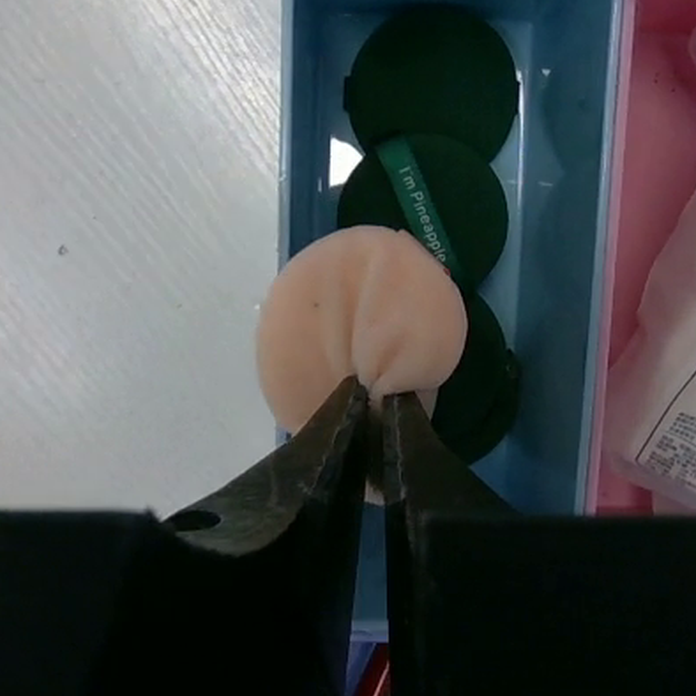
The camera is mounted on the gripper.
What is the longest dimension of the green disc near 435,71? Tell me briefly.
Looks like 5.1 centimetres.
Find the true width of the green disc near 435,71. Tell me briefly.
Somewhere near 3.6 centimetres.
